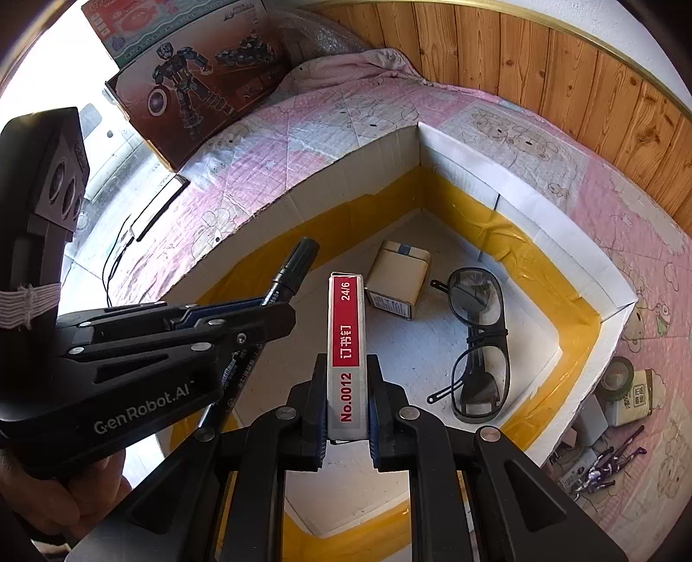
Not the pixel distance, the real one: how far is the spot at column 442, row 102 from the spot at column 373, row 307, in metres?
0.437
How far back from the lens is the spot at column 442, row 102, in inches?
15.5
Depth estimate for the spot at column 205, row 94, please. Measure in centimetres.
44.2
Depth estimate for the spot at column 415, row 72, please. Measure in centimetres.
43.6
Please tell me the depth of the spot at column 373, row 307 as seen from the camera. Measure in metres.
0.257
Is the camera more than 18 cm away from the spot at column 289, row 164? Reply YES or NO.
YES
